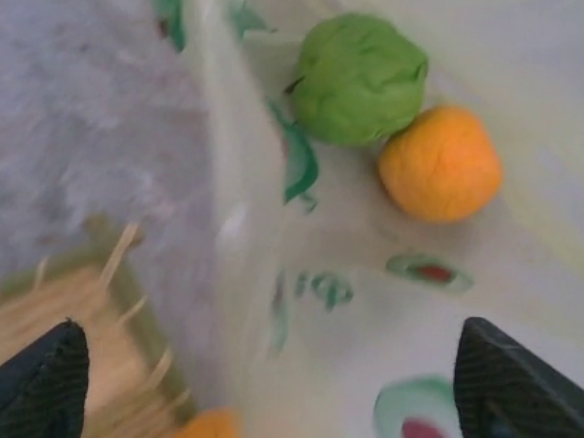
### Which way does the green fruit at pixel (361,73) have to go in the picture to reach the orange at pixel (441,168)? Up or down?
down

### Which sideways move, left or right, lines the gripper up with the green fruit at pixel (361,73)?
right

### Hey, if someone wanted to slide the orange at pixel (441,168) so it lines up with the gripper, would they push it right or left in the photo?
left

